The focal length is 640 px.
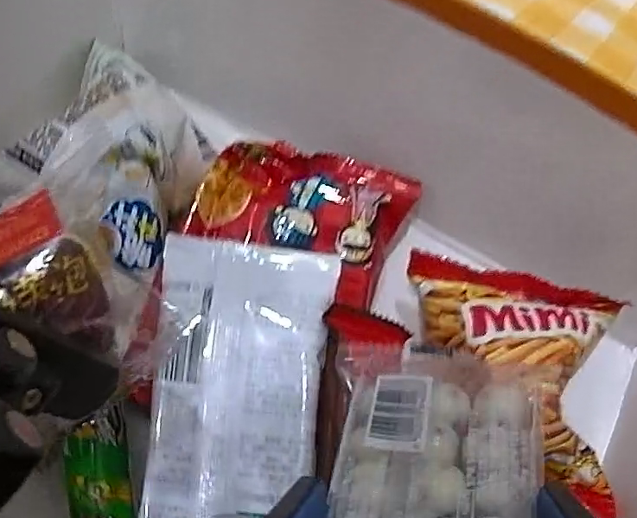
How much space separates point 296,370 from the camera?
0.684 feet

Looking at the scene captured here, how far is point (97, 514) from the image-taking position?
0.617 ft

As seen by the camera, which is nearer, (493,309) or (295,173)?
(493,309)

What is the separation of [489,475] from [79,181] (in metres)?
0.17

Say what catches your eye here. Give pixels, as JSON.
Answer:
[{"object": "dark brown bar", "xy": [340, 389]}]

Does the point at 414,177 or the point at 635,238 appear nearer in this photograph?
the point at 635,238

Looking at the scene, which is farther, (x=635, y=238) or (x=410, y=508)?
(x=635, y=238)

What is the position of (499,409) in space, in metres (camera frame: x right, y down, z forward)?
(0.044, 0.037, 0.151)

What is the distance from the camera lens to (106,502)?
19.1cm

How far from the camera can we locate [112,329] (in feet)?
0.49

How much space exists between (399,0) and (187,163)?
0.10 metres

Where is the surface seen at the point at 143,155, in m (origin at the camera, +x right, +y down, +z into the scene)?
(-0.064, -0.039, 0.230)

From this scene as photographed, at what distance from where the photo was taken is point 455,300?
0.732ft

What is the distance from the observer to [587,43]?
1.285 ft

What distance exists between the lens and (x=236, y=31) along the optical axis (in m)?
0.26

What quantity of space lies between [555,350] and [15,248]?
16.4 centimetres

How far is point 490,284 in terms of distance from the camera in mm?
225
